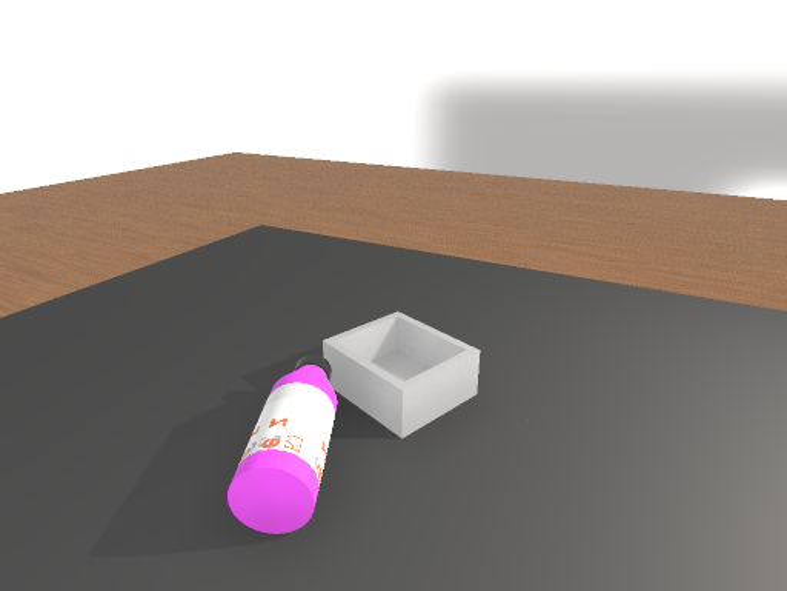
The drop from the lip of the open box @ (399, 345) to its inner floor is 0.035 metres.
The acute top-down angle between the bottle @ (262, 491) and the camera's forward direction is 2°.
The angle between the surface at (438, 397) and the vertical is 0°.
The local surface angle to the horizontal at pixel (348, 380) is 90°.
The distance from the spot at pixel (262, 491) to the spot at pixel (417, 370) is 0.198 metres.
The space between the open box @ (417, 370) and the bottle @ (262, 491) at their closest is 0.006 metres.
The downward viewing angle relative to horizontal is 23°.
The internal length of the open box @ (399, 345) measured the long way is 0.085 metres.
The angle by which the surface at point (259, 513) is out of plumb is 0°.
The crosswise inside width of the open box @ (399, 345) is 0.072 metres.
